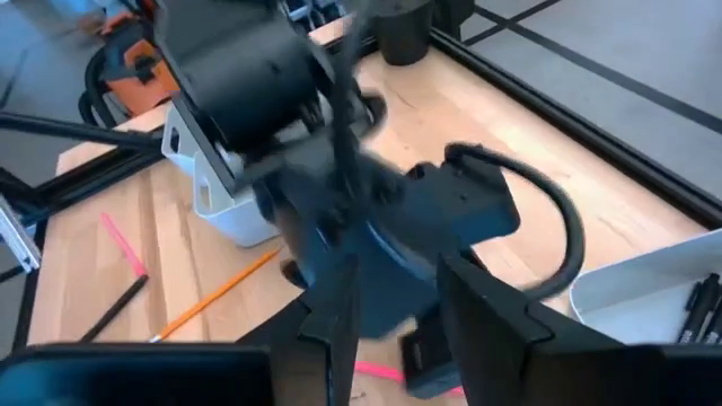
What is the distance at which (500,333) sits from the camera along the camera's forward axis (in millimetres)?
67

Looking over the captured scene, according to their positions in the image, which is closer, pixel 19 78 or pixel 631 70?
pixel 631 70

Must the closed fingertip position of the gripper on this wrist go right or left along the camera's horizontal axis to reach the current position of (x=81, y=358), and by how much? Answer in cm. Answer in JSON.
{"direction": "left", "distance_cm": 3.7}

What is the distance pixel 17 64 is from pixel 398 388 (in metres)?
4.81

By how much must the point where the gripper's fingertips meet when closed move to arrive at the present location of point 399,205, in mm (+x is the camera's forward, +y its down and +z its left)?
(32, -18, -4)

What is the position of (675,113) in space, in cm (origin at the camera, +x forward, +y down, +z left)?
(145.3, -37.0, -125.6)

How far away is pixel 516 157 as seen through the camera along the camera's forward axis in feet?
1.49

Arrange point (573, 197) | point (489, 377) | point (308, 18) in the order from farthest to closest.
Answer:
point (308, 18) > point (573, 197) > point (489, 377)

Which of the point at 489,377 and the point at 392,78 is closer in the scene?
the point at 489,377

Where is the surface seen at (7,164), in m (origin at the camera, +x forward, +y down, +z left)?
(2.388, -0.273, 2.343)

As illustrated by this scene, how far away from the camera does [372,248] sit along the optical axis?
0.13 meters

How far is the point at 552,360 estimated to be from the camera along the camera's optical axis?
5.2 cm

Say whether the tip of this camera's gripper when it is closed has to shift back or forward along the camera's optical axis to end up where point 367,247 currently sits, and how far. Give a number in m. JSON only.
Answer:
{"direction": "forward", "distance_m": 0.024}

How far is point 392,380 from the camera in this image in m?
0.33

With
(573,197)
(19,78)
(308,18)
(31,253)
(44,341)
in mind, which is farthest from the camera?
(19,78)

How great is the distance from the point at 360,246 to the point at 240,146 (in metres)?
0.09

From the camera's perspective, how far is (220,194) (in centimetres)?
49.8

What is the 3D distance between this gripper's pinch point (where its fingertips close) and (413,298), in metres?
0.04

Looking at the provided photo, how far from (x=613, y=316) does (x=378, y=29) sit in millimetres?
505

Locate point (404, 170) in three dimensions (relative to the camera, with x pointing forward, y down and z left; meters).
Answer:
(0.481, -0.045, -0.055)

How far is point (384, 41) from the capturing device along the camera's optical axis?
23.69 inches

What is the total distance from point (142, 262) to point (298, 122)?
16.57 inches

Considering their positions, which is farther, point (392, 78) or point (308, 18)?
point (308, 18)

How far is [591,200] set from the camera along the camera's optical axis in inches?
15.47

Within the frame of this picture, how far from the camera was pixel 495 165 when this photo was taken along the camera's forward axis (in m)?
0.22

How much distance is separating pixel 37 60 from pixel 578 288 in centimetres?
472.8

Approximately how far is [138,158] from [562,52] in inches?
78.35
